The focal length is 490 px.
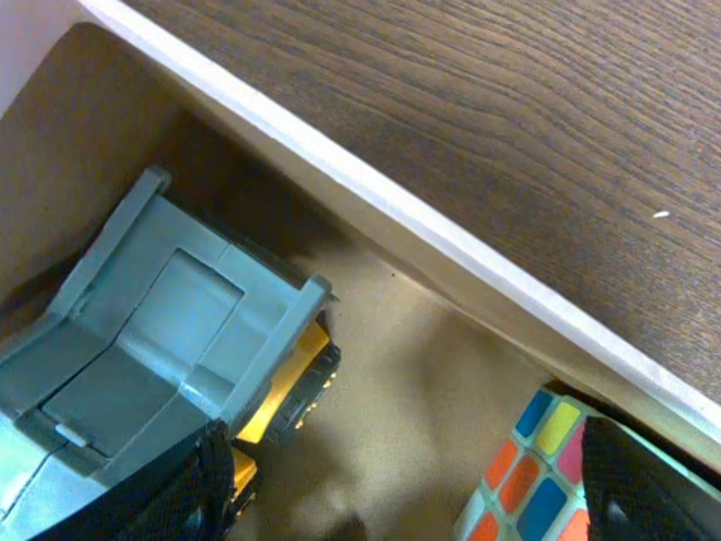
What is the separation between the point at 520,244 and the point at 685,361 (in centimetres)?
6.9

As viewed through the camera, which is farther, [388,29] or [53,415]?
[388,29]

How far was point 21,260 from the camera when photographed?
106 millimetres

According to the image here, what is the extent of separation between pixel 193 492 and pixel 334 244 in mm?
105

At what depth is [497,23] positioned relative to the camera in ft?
0.567

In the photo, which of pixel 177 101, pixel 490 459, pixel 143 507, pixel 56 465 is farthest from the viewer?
pixel 490 459

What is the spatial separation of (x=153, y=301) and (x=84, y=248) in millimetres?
34

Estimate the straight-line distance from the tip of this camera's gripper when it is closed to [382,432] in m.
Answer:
0.070

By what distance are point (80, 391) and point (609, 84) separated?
7.19 inches

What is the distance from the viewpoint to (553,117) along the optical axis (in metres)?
0.168

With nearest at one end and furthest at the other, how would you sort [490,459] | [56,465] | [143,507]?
[143,507] → [56,465] → [490,459]

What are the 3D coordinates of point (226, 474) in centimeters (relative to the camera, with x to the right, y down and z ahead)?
(-2.4, 3.6, 8.8)

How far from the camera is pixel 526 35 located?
6.75 inches

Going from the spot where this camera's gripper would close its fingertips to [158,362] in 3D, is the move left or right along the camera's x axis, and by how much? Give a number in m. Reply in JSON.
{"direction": "left", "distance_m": 0.047}

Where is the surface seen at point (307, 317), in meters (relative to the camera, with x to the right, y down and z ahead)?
(-0.011, 0.010, 0.100)

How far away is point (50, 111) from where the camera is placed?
9.0 cm

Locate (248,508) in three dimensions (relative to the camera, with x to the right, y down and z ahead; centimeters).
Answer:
(-3.7, 7.9, 16.4)

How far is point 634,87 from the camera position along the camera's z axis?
0.548 feet

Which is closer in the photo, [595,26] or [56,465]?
[56,465]

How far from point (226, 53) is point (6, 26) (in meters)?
0.111

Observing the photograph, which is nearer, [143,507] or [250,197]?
[143,507]

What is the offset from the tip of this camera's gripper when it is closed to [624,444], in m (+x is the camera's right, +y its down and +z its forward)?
(0.036, -0.006, -0.019)

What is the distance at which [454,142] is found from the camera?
0.558 ft

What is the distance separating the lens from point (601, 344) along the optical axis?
7.2 centimetres

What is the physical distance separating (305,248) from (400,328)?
0.042 m

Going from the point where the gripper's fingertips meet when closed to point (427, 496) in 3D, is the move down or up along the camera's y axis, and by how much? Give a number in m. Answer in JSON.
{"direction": "down", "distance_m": 0.040}

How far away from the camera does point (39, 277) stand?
114 mm
